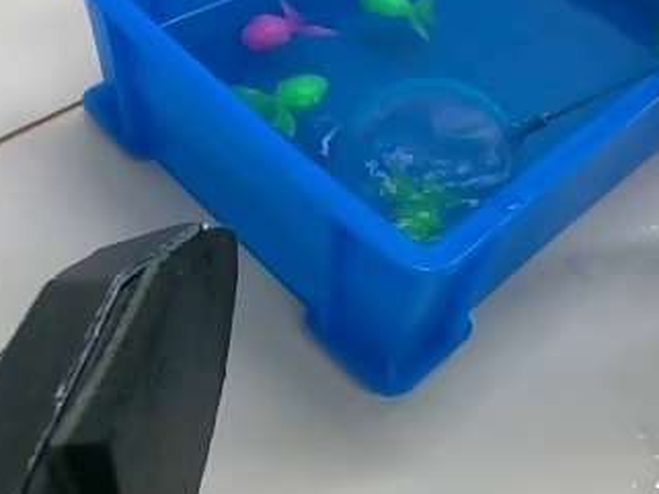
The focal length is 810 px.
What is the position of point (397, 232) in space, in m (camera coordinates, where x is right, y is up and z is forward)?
(0.018, 0.004, 0.209)

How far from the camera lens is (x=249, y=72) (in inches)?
12.43

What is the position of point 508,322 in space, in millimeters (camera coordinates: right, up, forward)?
(59, -25, 264)

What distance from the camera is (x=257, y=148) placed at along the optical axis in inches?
8.83

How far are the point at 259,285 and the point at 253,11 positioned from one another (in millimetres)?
125

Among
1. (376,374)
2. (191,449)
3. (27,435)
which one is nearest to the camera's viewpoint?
(27,435)

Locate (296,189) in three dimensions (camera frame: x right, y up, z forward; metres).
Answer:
(-0.009, 0.016, 0.221)

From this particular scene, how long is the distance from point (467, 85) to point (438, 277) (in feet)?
0.48

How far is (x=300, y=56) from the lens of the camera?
325 millimetres

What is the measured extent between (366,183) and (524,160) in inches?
2.49

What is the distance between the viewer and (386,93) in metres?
0.32

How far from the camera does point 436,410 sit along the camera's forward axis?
0.800 ft

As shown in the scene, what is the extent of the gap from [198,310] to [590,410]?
19.3 centimetres

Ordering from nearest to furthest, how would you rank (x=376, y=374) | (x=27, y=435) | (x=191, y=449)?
(x=27, y=435) < (x=191, y=449) < (x=376, y=374)

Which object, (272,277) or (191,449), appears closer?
(191,449)

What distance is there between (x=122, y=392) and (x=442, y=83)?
0.28m

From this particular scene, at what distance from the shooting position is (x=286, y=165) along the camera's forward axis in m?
0.22

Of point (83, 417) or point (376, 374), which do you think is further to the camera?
point (376, 374)

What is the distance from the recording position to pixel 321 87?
0.31m

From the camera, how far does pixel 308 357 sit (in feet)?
0.83

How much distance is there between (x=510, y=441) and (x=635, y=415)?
44 millimetres

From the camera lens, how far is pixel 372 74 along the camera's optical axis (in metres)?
0.32
